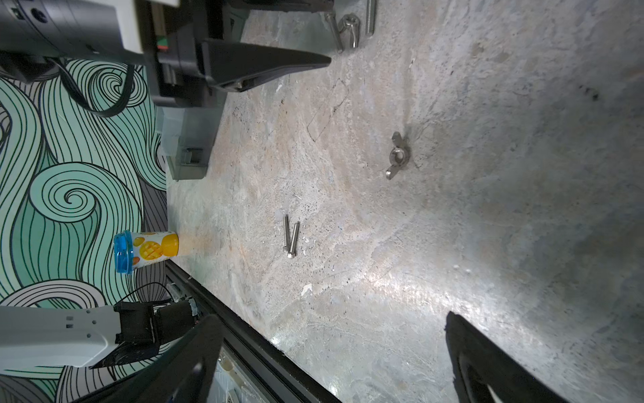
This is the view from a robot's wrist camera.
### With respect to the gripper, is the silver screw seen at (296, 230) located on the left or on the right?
left

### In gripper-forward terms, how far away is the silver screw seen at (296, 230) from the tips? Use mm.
132

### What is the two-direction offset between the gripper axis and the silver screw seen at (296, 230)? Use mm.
left by 33; down by 42

